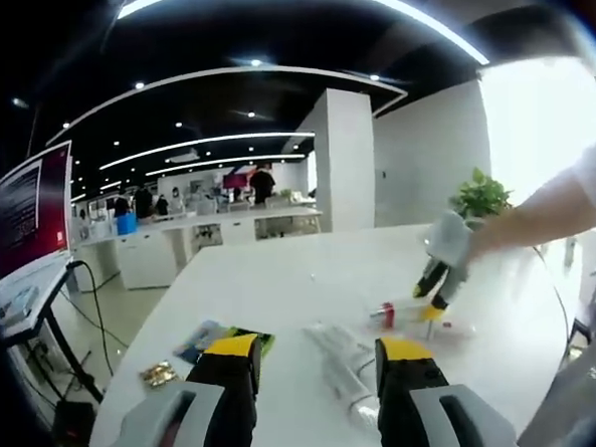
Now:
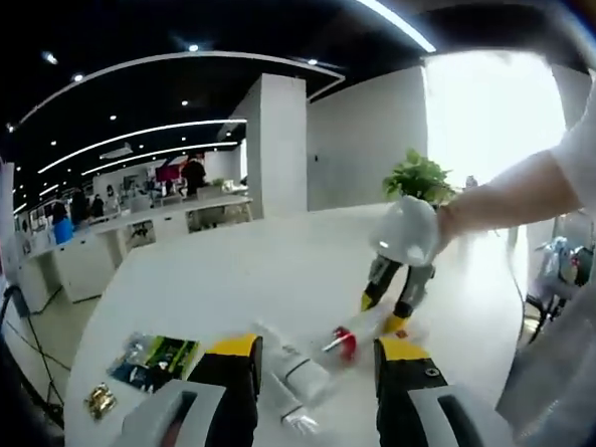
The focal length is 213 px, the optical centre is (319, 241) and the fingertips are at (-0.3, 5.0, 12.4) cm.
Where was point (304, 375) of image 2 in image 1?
[373, 370]
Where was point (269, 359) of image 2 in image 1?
[345, 355]
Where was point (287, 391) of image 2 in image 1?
[359, 382]
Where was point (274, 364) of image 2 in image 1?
[350, 359]
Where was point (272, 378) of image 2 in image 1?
[347, 371]
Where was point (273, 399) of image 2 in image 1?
[346, 388]
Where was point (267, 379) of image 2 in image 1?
[341, 372]
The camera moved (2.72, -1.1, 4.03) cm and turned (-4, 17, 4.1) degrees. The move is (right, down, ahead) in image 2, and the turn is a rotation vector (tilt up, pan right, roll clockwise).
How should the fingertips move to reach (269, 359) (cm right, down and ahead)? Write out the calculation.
Match in image 1: (345, 355)
Lens distortion: too large to triangulate
Estimated depth ≈ 23.2 cm
Right of the camera ≈ -6.2 cm
Down from the camera ≈ 14.6 cm
Offset = (right, down, depth) − fingertips = (-6.2, 14.6, 23.2) − (-0.3, 5.0, 12.4) = (-5.9, 9.6, 10.8) cm
Between the fingers? no
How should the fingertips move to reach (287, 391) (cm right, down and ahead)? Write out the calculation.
Match in image 1: (359, 382)
Lens distortion: too large to triangulate
Estimated depth ≈ 18.5 cm
Right of the camera ≈ -3.4 cm
Down from the camera ≈ 16.0 cm
Offset = (right, down, depth) − fingertips = (-3.4, 16.0, 18.5) − (-0.3, 5.0, 12.4) = (-3.1, 11.0, 6.1) cm
Between the fingers? no
